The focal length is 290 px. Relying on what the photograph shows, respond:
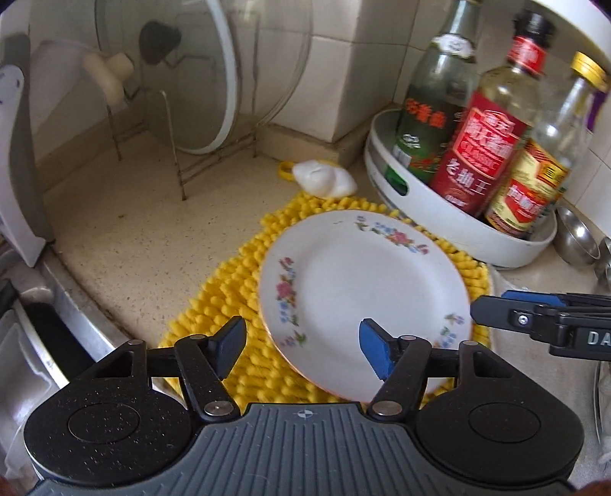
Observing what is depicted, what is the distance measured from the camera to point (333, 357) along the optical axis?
0.596 feet

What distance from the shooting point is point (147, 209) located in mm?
270

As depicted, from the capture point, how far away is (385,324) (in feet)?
0.672

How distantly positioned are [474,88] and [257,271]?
26.4 cm

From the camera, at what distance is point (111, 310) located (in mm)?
194

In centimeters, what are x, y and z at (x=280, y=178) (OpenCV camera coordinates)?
(-2.8, -9.2, 32.5)

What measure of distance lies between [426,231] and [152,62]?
0.341m

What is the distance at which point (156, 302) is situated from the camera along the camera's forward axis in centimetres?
20.7

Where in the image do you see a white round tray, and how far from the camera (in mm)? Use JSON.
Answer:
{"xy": [458, 229], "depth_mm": 253}

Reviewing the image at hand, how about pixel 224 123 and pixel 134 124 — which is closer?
pixel 224 123

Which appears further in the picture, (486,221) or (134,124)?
(134,124)

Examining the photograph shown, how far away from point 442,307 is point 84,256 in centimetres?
33.4

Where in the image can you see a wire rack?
(170, 128)

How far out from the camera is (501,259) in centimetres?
25.5

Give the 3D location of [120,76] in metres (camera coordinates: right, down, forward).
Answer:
(-0.168, -0.167, 0.182)

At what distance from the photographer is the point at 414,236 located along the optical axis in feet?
0.837

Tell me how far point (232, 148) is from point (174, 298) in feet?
0.736

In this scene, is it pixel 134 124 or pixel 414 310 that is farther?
pixel 134 124

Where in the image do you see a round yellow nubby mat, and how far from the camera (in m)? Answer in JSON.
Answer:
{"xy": [229, 305], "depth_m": 0.199}

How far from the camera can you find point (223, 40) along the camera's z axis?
0.151 meters
